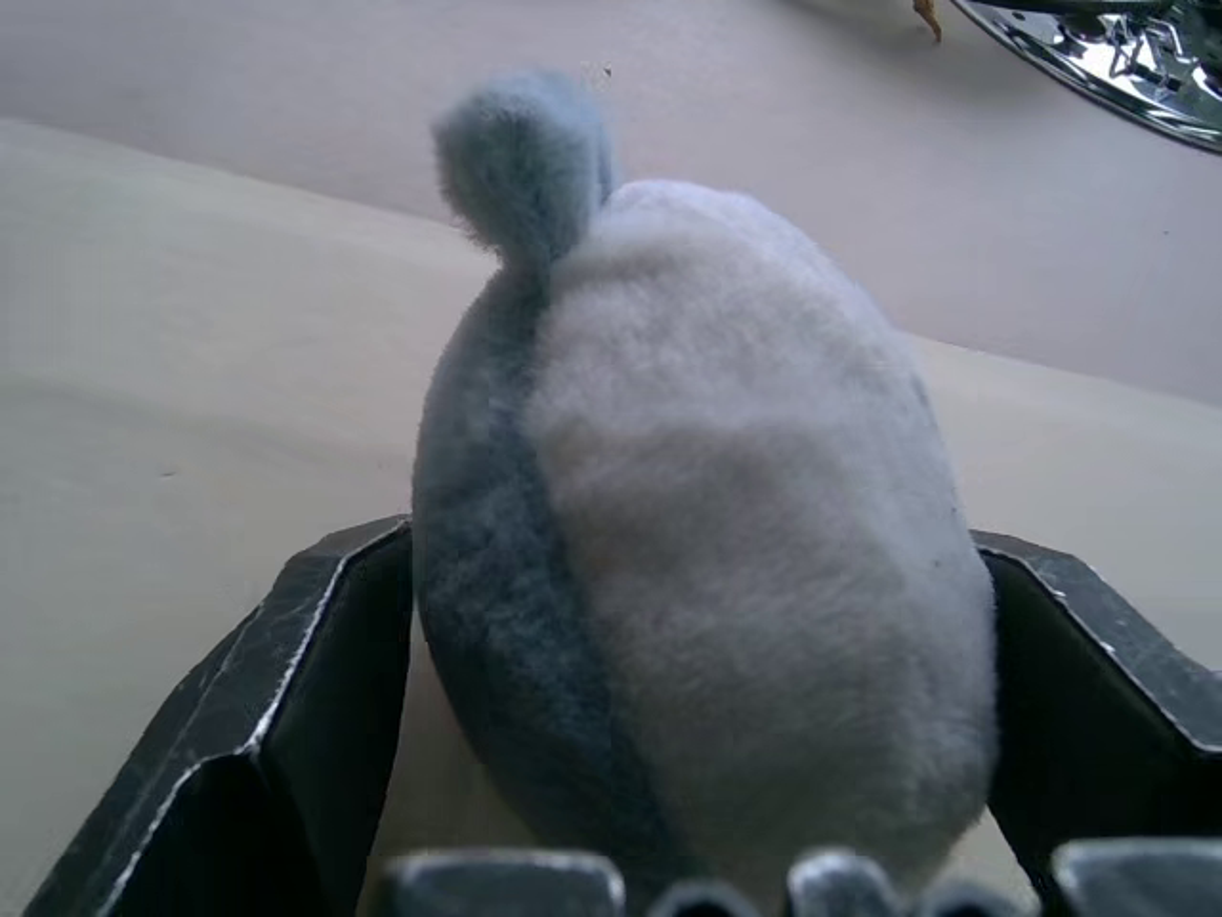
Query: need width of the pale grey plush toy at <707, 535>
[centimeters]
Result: 5.6 cm
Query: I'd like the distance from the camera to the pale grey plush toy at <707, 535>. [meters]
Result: 0.068 m
